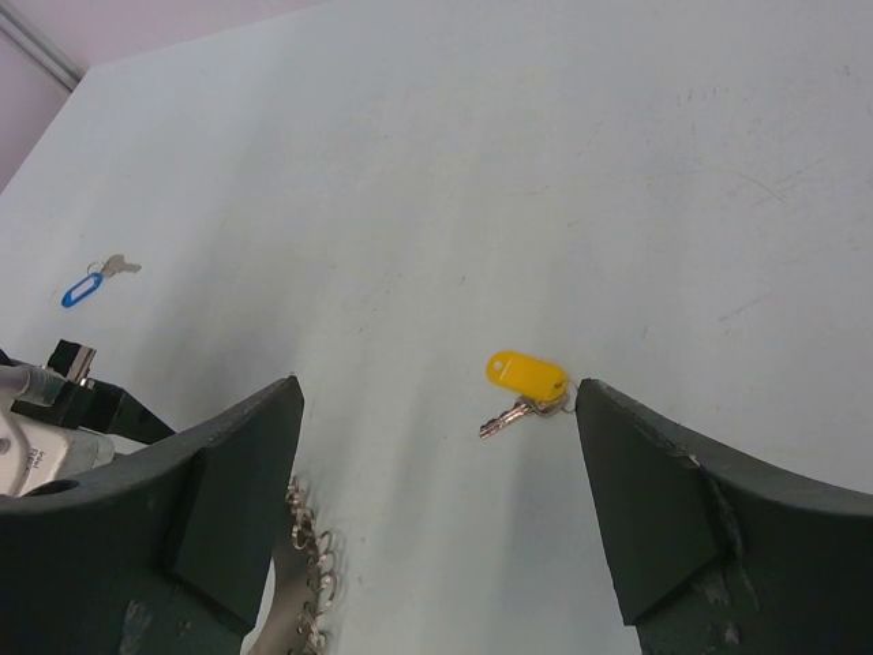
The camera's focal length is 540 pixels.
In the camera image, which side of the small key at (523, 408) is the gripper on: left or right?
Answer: left
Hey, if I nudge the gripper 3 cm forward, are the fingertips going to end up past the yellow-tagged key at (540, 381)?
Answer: no
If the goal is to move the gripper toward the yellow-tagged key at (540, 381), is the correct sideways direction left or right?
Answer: right
